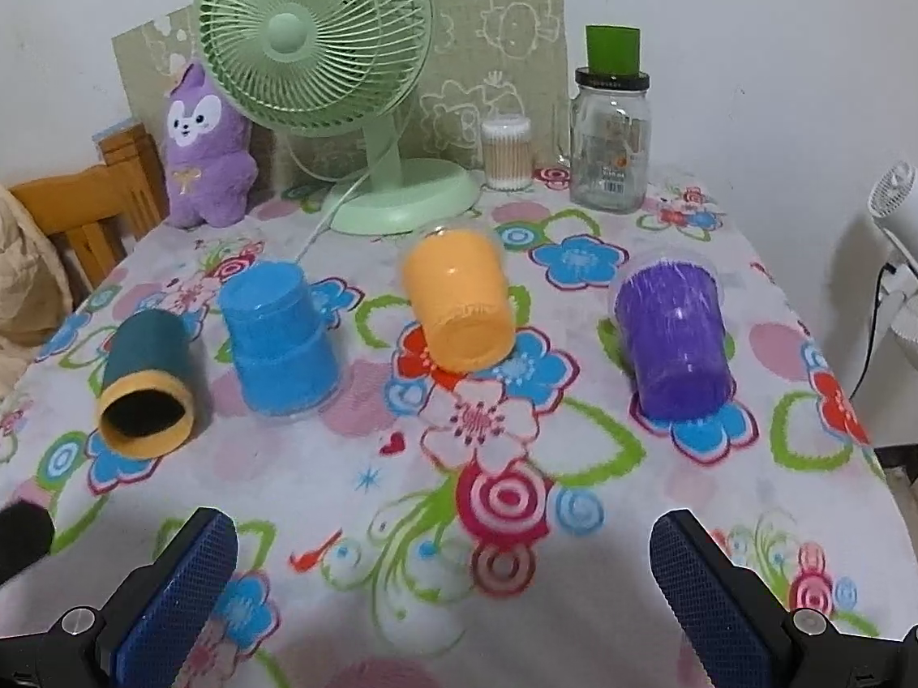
Q1. Does the orange cup at (452, 271) have a width below 13 cm? Write 1 for yes and 0 for no.
A1. 1

Q2. how far and which way, in camera directions (left/right, up/down, forward/back), is the orange cup at (452, 271) from the purple cup at (669, 305)?
A2. 11.8 cm to the left; 2.3 cm up; 4.3 cm forward

